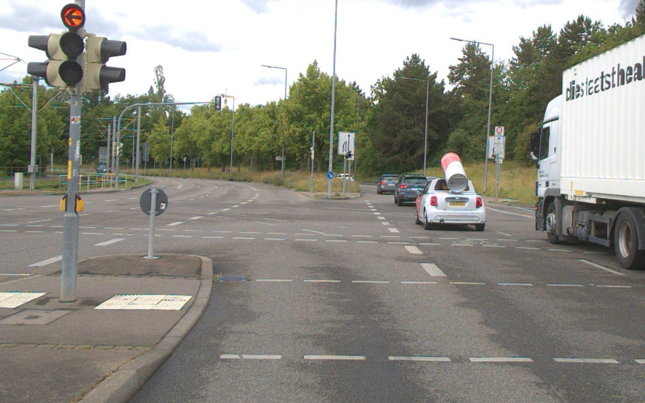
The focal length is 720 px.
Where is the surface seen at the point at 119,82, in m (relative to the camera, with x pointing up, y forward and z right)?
(1.26, 8.15, -2.25)

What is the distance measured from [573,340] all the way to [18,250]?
1046 cm

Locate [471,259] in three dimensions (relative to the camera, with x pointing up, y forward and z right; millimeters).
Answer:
(-987, 12854, 2664)

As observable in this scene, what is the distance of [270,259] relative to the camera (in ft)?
40.9

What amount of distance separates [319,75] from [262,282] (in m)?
54.6

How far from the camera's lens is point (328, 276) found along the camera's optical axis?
1081 cm

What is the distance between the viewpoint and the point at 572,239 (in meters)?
15.4

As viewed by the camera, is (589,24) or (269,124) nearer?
(589,24)

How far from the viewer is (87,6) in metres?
8.04

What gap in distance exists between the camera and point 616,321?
7.44 metres

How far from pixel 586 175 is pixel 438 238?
4264 millimetres

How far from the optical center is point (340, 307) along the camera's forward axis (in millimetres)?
8230

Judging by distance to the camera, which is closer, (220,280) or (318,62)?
(220,280)

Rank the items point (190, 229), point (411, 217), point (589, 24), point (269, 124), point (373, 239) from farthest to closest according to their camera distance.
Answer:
1. point (269, 124)
2. point (589, 24)
3. point (411, 217)
4. point (190, 229)
5. point (373, 239)

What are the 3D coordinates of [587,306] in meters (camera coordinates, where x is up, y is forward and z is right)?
(-1.18, 8.38, 3.10)

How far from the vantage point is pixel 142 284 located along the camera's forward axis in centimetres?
940

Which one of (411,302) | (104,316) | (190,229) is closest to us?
(104,316)

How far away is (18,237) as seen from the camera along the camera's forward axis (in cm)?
1605

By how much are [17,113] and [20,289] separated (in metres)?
76.5

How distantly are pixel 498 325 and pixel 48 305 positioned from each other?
189 inches

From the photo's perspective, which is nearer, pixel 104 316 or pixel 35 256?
pixel 104 316

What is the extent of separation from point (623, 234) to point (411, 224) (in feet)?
35.1

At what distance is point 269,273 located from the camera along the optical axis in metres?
10.7
